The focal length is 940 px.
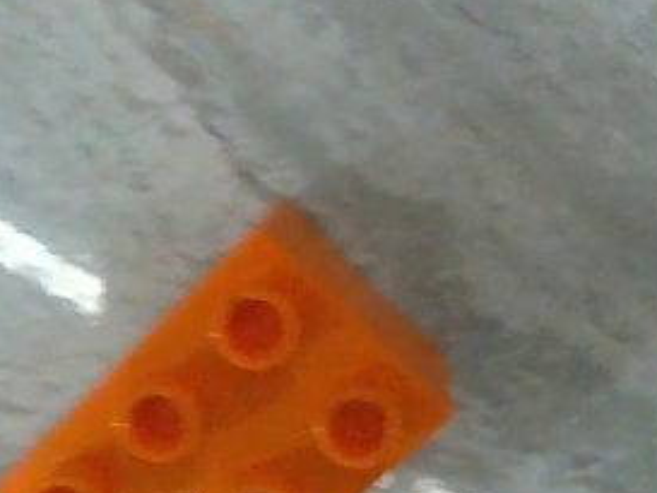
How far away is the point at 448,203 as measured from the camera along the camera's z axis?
12.3 centimetres

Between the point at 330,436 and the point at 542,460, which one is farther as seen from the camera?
the point at 542,460

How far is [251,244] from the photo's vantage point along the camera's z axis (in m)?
0.109

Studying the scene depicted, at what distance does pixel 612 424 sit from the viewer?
0.418 feet

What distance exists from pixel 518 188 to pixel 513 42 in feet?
0.062

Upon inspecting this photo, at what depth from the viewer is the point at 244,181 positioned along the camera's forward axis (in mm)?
124

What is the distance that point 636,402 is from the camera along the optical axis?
0.126 m

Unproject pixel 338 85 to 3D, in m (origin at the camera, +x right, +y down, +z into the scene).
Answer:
(0.001, -0.021, 0.121)

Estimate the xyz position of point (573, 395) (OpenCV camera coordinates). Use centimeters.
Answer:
(3.3, 2.0, 12.7)

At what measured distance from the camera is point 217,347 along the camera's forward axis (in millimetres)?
109

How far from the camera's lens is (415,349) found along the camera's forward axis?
118 millimetres

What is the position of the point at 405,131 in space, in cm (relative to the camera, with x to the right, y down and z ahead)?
(1.0, -1.5, 12.1)

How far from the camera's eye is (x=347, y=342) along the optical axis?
0.355ft

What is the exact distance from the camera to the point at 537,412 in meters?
0.128

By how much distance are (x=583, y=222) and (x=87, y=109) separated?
0.067 m

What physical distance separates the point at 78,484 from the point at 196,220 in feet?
0.118

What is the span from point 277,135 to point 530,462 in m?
0.056

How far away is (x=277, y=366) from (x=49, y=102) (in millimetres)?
48

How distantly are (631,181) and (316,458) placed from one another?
0.053m
